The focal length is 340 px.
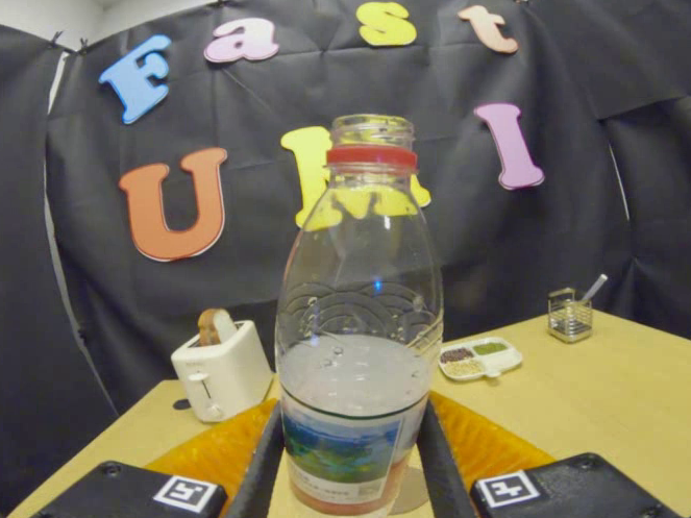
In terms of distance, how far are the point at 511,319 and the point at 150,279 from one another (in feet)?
3.18

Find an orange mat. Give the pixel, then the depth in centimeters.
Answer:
(212, 454), 8.9 centimeters

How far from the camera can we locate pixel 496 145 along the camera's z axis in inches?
34.18

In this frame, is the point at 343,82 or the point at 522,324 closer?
the point at 522,324

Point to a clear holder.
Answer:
[571,313]

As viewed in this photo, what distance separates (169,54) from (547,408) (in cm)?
144.2

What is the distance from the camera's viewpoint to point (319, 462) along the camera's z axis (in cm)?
10.1

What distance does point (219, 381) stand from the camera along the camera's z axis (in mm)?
491

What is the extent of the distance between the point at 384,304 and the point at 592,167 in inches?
47.31

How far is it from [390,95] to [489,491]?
1.02 m

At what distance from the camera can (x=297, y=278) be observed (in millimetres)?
104

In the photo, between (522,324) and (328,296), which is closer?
(328,296)

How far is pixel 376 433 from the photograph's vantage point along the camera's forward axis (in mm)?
96

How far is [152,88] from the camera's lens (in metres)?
0.82

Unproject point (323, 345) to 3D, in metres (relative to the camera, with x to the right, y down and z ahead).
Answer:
(-0.006, 0.029, 0.097)

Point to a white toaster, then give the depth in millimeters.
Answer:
(219, 371), 490 millimeters

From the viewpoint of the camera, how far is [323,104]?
2.819 ft

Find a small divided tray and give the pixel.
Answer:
(480,358)

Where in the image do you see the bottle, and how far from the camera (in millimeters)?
[359,340], 95 millimeters

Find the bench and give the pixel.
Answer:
(660, 414)

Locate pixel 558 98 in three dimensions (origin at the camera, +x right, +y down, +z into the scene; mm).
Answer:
(747, -659, 906)

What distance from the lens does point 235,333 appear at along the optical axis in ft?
2.03

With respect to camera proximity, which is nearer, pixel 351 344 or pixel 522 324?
pixel 351 344
